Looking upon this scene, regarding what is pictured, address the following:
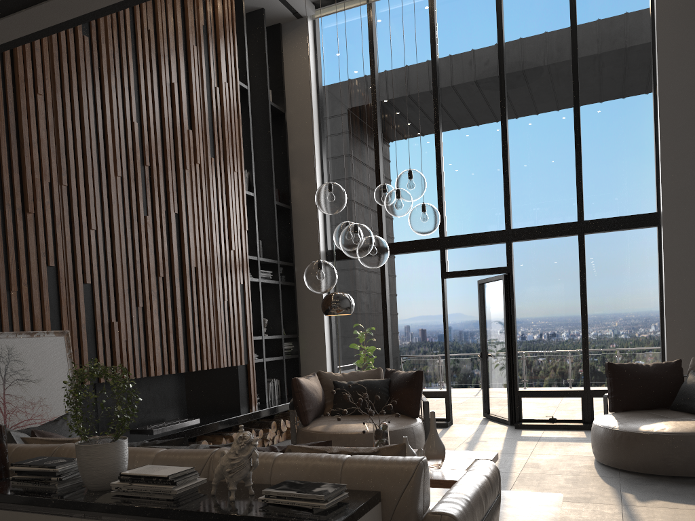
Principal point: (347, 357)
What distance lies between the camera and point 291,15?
824 centimetres

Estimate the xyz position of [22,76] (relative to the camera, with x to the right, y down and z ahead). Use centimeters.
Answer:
(-241, -208, 441)

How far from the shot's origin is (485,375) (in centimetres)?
847

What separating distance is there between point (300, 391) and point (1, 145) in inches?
130

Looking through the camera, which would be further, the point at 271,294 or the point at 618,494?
the point at 271,294

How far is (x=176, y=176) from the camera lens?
6.03m

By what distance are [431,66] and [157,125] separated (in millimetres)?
3991

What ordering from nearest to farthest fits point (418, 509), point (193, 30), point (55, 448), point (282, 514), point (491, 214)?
point (282, 514), point (418, 509), point (55, 448), point (193, 30), point (491, 214)

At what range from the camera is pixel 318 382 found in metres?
6.63

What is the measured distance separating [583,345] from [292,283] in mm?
3976

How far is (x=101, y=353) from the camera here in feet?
16.6

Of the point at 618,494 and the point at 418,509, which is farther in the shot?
the point at 618,494

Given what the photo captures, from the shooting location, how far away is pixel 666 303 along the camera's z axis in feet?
22.0

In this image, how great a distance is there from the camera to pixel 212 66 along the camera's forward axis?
260 inches

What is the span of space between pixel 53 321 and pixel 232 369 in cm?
252

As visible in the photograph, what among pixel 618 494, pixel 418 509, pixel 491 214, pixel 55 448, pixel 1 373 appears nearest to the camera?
pixel 418 509

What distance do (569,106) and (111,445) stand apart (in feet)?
22.7

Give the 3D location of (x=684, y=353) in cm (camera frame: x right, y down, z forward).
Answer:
(378, -4, 667)

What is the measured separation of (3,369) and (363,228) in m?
2.71

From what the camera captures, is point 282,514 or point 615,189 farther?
point 615,189

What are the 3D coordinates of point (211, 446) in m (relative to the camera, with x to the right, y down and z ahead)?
(-0.65, 0.43, 2.84)

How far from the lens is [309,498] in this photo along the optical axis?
2103 mm

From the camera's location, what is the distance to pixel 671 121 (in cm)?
659
